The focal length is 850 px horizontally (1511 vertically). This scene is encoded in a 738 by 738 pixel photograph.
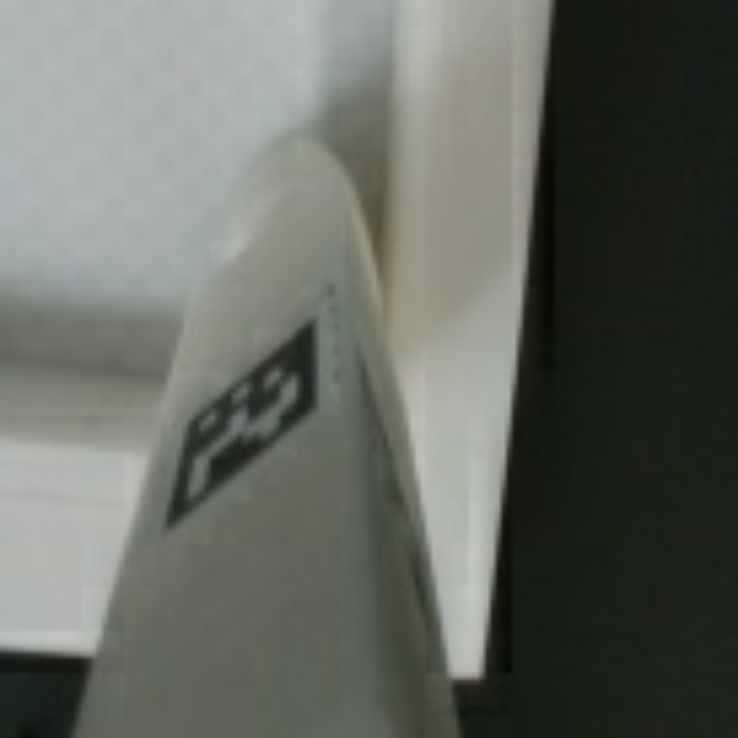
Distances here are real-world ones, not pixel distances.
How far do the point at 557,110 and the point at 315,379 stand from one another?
11.1cm

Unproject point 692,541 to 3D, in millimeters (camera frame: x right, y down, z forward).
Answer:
(84, 25, 225)

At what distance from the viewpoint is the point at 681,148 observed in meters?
0.204

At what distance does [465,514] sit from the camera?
186 mm

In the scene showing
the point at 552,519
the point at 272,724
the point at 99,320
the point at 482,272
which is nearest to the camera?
the point at 272,724

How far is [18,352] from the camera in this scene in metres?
0.196

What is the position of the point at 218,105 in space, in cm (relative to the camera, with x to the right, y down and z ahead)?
(-3.4, -3.3, 19.0)

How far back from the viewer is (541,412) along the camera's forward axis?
0.699 ft

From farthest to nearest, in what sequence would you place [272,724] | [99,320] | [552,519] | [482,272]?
[552,519]
[99,320]
[482,272]
[272,724]

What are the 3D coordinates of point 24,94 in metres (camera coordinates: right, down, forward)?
(-0.075, -0.034, 0.185)

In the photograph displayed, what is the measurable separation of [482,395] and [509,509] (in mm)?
42

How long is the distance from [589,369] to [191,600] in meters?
0.146

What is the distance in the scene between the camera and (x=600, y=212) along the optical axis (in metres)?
0.205

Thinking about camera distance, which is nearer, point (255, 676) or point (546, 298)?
point (255, 676)

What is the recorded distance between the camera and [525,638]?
0.739 feet

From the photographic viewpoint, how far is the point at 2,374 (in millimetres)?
192

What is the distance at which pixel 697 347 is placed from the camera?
215mm

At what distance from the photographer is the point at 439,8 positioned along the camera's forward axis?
0.165 m

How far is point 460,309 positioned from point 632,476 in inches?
2.68

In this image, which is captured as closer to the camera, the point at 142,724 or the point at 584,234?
the point at 142,724

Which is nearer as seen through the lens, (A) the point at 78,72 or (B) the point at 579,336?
(A) the point at 78,72

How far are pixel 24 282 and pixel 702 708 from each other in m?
0.186

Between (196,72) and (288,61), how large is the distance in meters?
0.020
